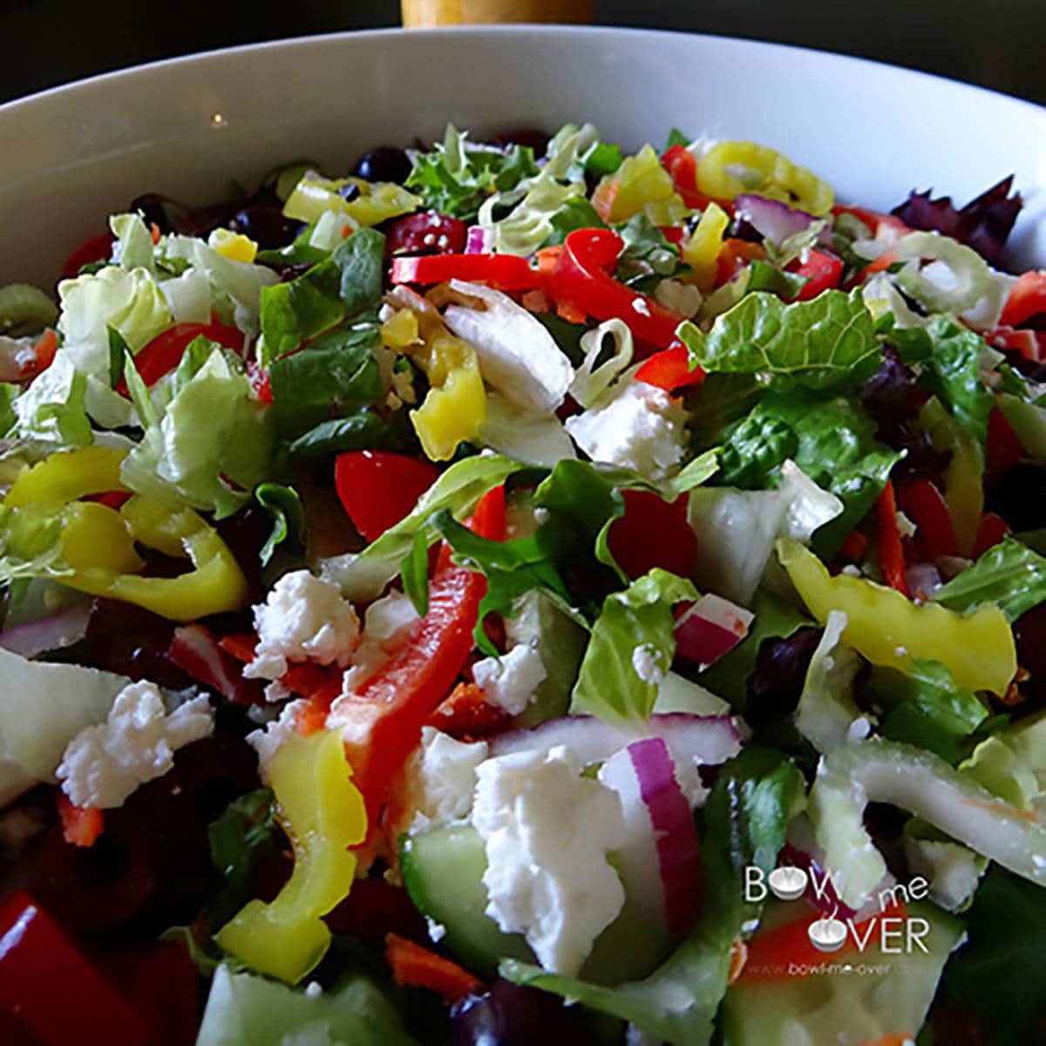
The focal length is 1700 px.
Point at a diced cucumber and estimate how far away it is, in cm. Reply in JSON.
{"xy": [481, 937], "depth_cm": 20.2}
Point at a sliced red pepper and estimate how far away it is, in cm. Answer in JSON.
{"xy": [417, 669], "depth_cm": 21.8}
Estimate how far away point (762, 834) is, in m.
0.206
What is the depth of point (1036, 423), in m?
0.266
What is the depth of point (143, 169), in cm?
32.6
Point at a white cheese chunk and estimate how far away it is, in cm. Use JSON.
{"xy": [549, 853], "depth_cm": 19.5}
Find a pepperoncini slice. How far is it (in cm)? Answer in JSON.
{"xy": [315, 859], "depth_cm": 20.5}
